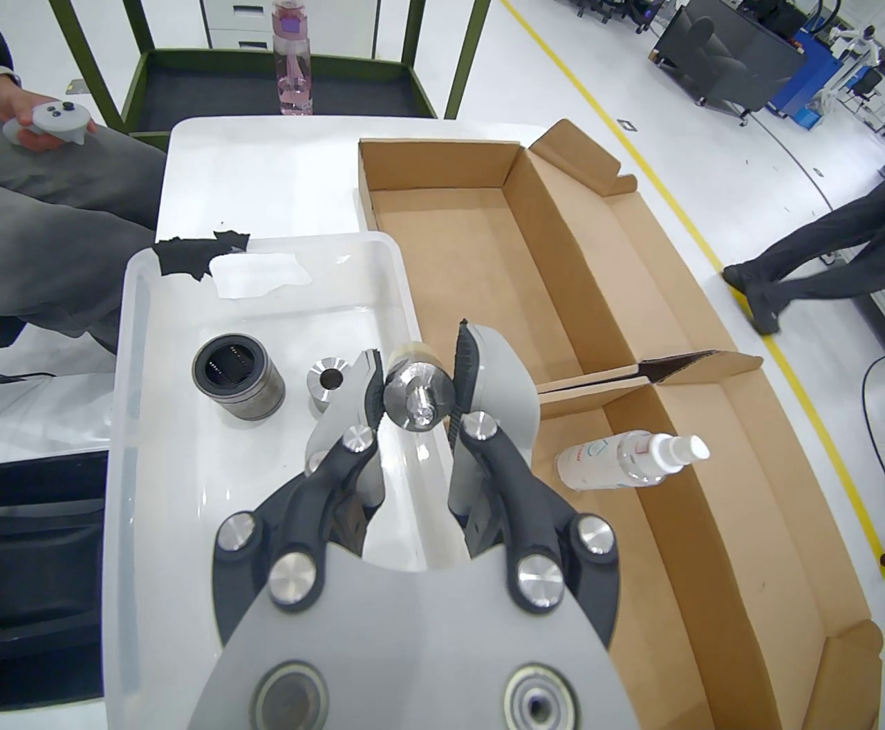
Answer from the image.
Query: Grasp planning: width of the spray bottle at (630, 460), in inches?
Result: 1.7 in
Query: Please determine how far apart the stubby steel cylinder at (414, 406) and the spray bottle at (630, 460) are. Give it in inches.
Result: 7.8 in
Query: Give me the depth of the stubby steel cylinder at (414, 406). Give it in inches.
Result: 4.4 in
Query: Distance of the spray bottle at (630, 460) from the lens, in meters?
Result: 0.230 m
